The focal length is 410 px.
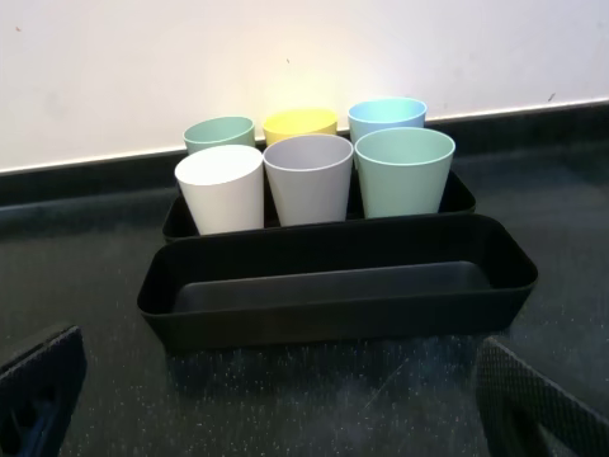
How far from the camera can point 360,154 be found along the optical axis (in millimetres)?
332

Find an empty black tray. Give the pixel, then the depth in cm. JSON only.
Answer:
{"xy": [336, 286], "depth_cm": 33.5}

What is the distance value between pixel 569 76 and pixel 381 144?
0.254m

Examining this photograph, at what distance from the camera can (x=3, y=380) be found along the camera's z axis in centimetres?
6.5

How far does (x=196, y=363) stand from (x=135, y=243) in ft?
0.600

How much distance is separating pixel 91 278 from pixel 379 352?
26.5 centimetres

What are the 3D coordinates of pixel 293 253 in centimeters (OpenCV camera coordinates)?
(-1.0, 2.0, 33.8)

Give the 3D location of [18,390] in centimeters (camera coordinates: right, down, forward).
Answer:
(-5.1, 2.9, 6.8)

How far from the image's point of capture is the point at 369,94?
46.3 centimetres

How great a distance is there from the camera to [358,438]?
23.0 cm

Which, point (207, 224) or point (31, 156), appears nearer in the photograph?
point (207, 224)

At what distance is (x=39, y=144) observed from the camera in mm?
469

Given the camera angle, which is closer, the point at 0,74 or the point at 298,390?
the point at 298,390

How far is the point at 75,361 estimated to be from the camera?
0.088 meters

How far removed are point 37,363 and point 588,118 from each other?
56.0 centimetres

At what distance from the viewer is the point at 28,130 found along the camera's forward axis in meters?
0.459

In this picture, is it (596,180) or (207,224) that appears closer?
(207,224)

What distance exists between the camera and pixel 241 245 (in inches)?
13.08
